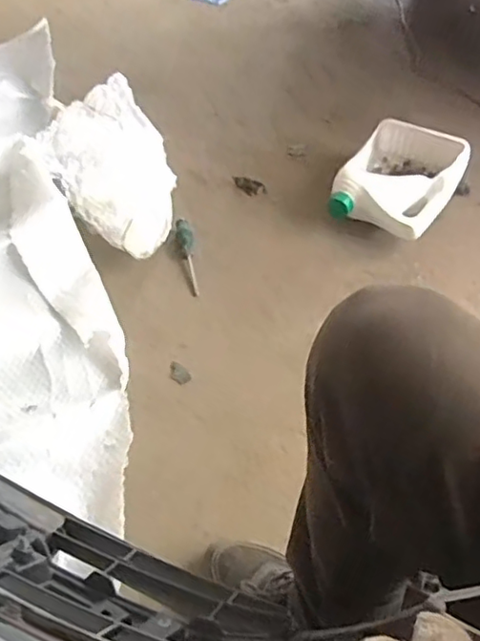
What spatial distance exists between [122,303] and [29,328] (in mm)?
158

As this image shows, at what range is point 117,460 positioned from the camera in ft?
2.65

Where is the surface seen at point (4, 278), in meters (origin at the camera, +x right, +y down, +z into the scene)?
(-0.410, -0.073, 1.045)

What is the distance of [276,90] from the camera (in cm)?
162.6

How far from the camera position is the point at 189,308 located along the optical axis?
40.87 inches

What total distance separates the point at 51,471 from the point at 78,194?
54.2cm

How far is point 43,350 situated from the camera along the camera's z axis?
3.087ft

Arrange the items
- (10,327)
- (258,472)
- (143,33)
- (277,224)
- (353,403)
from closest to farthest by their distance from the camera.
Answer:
(353,403) → (258,472) → (10,327) → (277,224) → (143,33)

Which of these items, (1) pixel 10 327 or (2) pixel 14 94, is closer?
(1) pixel 10 327

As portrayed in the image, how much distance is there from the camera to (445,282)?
1.11 metres

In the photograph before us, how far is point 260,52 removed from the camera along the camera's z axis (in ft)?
6.08

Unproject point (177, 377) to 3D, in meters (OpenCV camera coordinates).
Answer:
(-0.098, 0.089, 0.930)

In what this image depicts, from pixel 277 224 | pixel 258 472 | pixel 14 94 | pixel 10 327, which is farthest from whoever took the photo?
pixel 14 94

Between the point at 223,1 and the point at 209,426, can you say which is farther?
the point at 223,1

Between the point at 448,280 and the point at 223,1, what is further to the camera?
the point at 223,1

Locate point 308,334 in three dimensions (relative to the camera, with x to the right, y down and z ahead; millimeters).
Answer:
(114, 24, 1005)

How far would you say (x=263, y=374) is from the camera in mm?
944

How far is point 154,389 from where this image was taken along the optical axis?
90.9cm

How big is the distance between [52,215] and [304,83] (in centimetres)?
86.4

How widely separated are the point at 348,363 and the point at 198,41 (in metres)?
1.87

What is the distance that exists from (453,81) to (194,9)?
3.224ft

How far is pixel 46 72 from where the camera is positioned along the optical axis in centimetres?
157.0

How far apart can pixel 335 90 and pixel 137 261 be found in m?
0.80
